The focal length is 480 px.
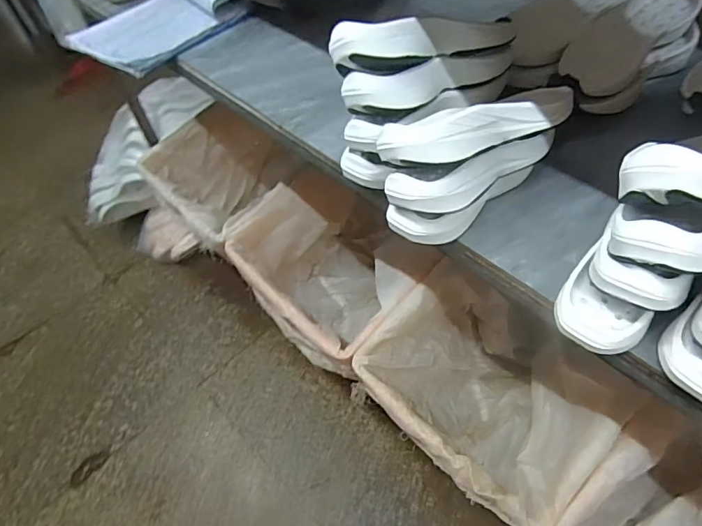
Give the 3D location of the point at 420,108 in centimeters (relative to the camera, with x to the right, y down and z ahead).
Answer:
(9.0, -19.6, 60.9)

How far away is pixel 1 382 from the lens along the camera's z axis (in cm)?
170.3

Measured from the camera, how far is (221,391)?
1.547m

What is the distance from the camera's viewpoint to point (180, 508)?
1.365m

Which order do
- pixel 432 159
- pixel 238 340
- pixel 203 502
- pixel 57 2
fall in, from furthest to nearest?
pixel 238 340, pixel 203 502, pixel 57 2, pixel 432 159

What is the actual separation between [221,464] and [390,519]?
1.662ft

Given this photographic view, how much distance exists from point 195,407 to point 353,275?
636 mm

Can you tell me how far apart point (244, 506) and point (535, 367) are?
879 mm

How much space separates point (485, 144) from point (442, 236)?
0.120m

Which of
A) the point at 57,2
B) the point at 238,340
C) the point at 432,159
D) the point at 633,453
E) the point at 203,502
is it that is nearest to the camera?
the point at 432,159

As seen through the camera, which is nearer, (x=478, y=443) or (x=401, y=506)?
(x=478, y=443)

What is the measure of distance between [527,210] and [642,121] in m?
0.280

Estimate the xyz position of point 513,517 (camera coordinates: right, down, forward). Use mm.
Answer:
(263, 414, 754)

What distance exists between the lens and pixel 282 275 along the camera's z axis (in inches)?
54.48

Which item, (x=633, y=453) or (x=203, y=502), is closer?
(x=633, y=453)

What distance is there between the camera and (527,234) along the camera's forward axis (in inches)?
22.68

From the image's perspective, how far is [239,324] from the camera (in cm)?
172.3

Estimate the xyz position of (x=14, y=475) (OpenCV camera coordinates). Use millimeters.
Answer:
(-973, 621, 1494)

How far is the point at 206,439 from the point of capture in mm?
1464

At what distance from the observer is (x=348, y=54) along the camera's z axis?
538 mm

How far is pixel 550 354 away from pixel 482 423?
10.71 inches

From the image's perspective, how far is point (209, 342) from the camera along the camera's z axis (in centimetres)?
168.8
